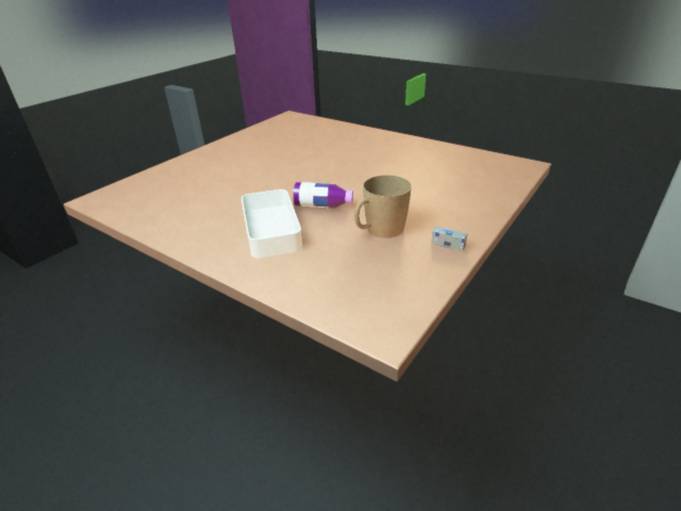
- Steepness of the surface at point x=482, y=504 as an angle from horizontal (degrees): 0
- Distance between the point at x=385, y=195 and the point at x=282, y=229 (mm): 227
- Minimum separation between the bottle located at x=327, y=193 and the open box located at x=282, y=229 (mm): 10
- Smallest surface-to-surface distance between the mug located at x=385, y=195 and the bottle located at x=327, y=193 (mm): 60
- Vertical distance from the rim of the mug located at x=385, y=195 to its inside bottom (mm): 94
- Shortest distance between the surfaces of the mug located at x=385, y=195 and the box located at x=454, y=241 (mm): 60
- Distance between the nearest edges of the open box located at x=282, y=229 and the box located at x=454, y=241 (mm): 252
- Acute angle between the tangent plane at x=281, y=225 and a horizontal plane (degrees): 0
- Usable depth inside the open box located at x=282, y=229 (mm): 40
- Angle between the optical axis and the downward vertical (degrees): 55
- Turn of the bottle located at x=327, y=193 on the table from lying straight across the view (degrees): 10
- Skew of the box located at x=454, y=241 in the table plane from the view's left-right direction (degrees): 29
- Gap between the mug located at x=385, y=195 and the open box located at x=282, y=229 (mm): 105
